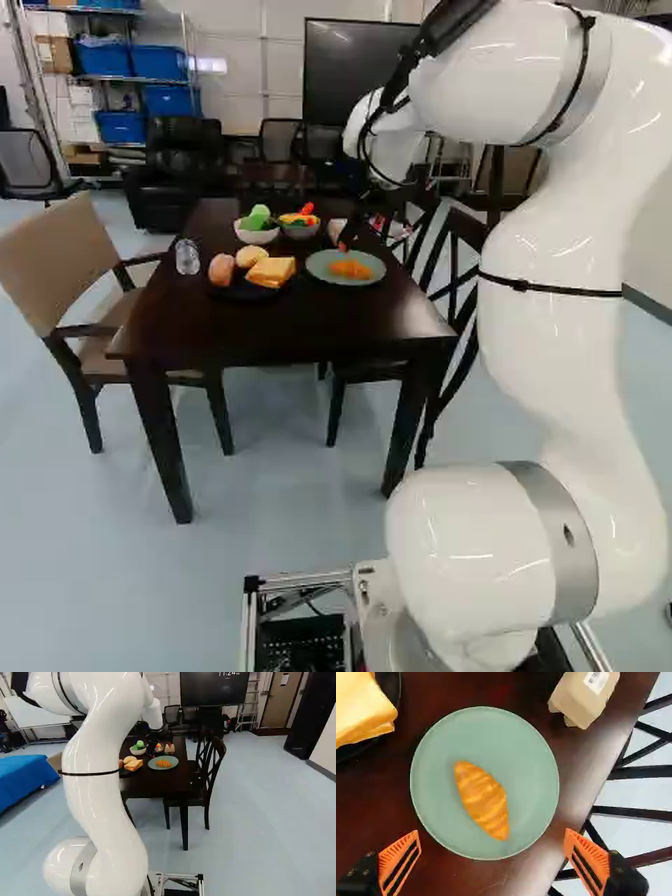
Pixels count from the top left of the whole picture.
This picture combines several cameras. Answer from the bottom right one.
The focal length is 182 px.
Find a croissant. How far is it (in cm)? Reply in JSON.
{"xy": [482, 800], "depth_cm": 26.9}
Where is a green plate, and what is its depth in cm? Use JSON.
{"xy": [528, 770], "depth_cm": 33.2}
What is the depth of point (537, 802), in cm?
33.1
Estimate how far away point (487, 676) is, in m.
0.34
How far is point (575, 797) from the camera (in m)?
0.37
